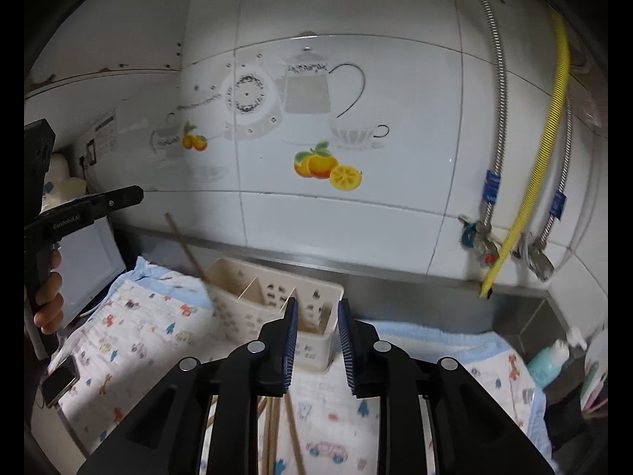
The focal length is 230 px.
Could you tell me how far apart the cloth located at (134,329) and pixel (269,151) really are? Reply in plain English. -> About 45.1 centimeters.
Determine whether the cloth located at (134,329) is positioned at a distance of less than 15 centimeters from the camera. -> no
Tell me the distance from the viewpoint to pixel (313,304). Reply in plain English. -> Somewhere near 30.9 centimeters.
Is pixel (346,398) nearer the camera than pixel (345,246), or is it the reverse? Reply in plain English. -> It's pixel (346,398).
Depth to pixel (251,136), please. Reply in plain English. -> It's 30.6 centimeters away.
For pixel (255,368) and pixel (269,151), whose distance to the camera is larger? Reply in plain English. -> The farther one is pixel (269,151).
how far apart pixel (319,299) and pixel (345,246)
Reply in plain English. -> I get 10.7 centimeters.
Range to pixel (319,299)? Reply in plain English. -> That's 29.9 centimeters.
